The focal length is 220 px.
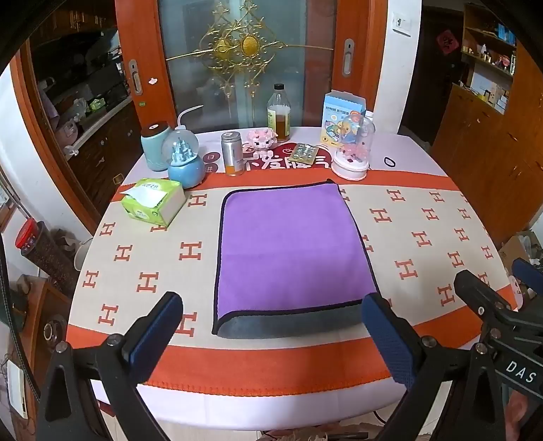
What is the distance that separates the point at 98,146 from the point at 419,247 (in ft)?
6.177

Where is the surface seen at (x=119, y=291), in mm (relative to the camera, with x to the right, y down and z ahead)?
(-310, 140, 345)

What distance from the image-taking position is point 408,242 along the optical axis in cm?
42.2

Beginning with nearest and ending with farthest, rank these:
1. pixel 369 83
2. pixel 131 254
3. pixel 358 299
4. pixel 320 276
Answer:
pixel 358 299 → pixel 320 276 → pixel 131 254 → pixel 369 83

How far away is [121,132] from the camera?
1.437 meters

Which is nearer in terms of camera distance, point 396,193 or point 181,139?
point 181,139

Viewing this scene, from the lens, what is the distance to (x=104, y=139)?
4.012ft

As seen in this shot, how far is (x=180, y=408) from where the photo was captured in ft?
0.707

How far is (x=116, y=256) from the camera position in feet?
1.312

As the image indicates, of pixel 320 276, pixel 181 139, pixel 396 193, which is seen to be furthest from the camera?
pixel 396 193

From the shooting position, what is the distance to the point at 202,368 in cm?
26.6

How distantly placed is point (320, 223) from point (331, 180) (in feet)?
0.514

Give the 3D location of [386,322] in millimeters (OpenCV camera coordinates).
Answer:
(49, 42, 76)

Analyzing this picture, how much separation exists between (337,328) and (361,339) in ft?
0.149

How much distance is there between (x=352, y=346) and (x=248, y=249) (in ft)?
0.843

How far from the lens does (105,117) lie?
1.192m

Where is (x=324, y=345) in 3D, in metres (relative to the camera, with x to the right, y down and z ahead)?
(0.084, 0.195, 0.293)

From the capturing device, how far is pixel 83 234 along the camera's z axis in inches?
42.29

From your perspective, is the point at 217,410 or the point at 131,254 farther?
the point at 131,254

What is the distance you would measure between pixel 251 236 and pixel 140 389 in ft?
1.200

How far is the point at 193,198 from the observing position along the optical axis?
0.518 m

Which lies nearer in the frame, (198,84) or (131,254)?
(131,254)

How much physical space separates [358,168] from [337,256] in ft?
0.882
